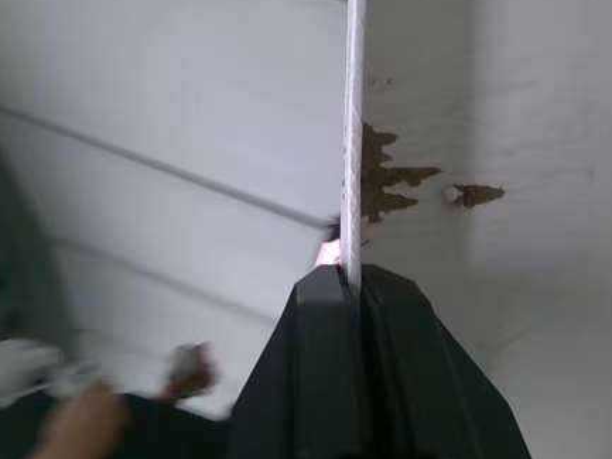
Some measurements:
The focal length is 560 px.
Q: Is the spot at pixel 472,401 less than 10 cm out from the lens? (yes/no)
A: Yes
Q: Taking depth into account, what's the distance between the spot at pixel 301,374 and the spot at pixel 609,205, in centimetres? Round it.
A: 9 cm
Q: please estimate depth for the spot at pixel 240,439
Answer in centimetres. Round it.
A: 6 cm
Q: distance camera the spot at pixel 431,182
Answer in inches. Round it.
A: 5 in
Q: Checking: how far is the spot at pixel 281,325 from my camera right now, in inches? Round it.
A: 3 in
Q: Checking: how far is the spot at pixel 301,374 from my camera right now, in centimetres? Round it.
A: 7 cm
